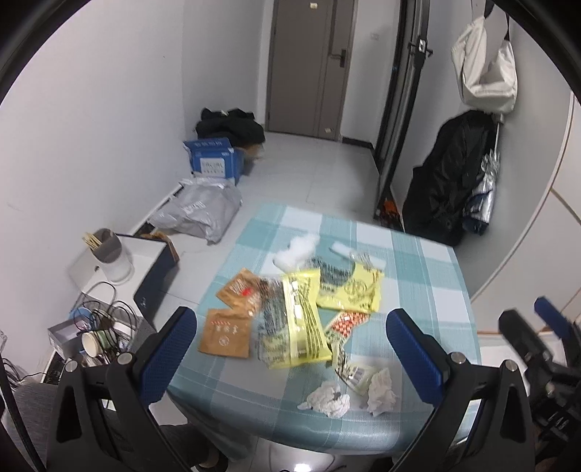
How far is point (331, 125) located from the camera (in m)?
2.212

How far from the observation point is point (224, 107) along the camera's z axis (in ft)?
4.769

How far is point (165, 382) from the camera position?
64mm

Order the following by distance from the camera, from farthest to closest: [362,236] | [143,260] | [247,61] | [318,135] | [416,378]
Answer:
[318,135] → [247,61] → [143,260] → [362,236] → [416,378]

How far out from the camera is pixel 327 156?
1879 mm

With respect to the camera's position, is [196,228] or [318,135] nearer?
[196,228]

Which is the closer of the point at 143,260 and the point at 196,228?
the point at 143,260

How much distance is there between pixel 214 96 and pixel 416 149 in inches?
50.83

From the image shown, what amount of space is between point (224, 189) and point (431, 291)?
102.2 centimetres

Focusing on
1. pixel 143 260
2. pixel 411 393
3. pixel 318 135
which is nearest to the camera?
pixel 411 393

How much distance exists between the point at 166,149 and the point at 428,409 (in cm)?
129.3

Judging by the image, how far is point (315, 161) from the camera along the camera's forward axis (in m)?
1.751

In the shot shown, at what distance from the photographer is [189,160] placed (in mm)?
1196

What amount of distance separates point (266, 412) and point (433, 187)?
59.8 cm

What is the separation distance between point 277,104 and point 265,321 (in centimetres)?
244.7

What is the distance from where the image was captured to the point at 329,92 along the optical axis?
6.484 ft

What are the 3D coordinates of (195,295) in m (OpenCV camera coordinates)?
(-0.338, 0.210, 0.732)

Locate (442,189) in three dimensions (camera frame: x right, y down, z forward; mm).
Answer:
(388, -125, 473)

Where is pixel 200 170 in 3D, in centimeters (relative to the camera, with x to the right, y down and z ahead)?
(-53.6, -40.2, 124.0)

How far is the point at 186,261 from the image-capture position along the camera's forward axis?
0.844 meters

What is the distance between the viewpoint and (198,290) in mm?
747

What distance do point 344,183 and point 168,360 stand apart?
1.539m
